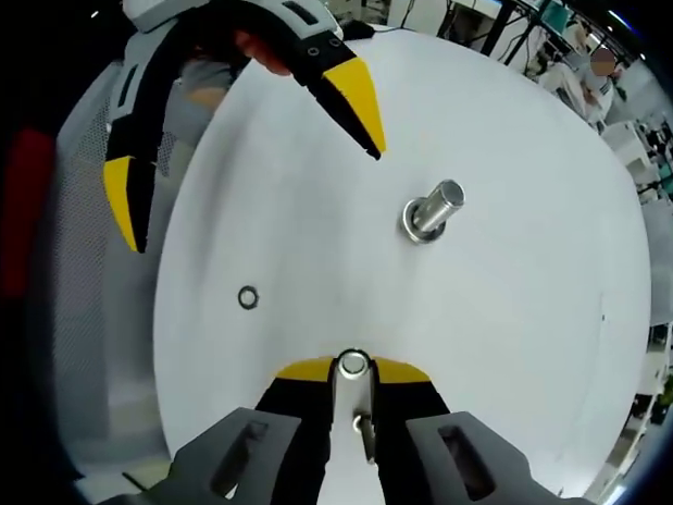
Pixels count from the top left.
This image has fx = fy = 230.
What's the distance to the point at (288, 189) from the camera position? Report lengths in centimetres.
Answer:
The depth is 19.3 centimetres.
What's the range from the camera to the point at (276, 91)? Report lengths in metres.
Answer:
0.222 metres or so.
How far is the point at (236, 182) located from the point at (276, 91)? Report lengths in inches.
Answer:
Best guess: 5.2 inches.
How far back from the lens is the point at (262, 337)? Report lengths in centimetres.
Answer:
About 16.9 centimetres.
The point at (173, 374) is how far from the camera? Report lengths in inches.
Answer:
That's 6.4 inches.
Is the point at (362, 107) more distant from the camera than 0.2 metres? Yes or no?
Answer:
no
